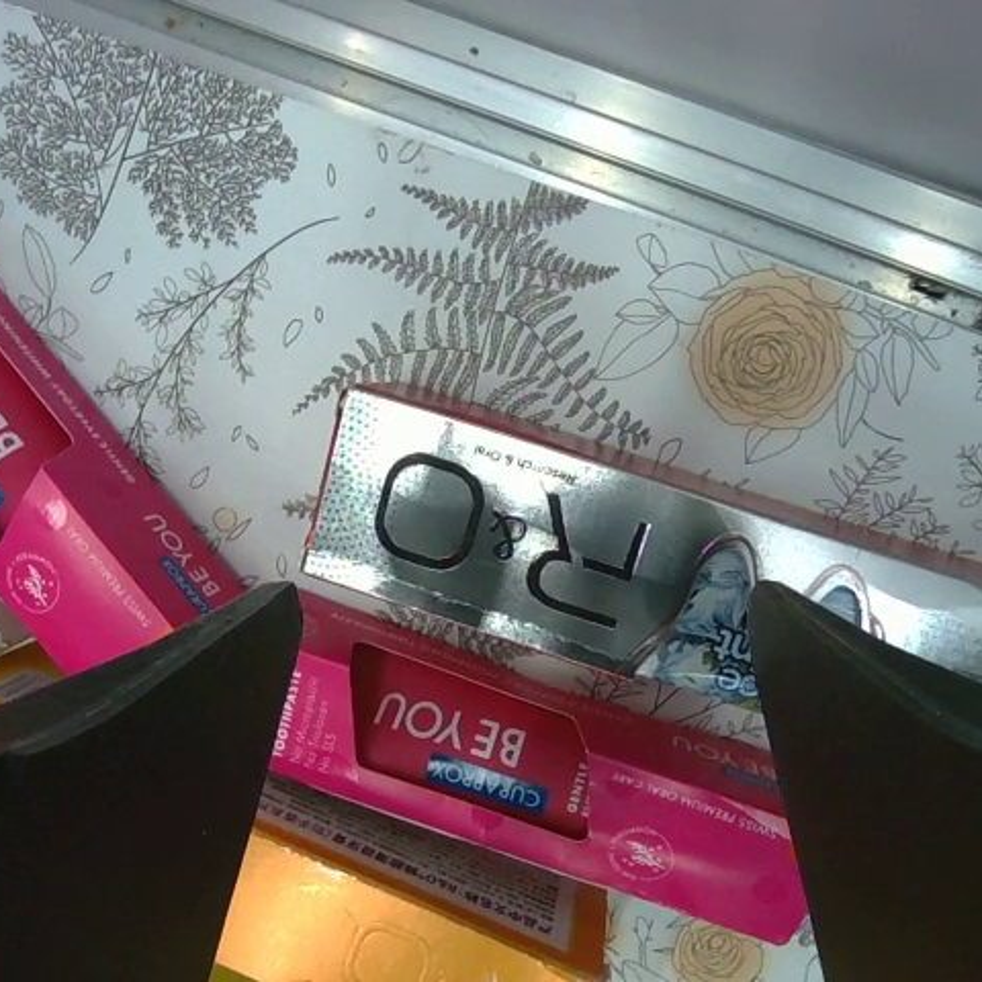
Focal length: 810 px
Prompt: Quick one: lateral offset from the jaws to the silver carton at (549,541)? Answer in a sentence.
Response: That's 6 mm right.

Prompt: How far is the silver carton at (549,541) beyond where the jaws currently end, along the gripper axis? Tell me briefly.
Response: 29 mm or so.

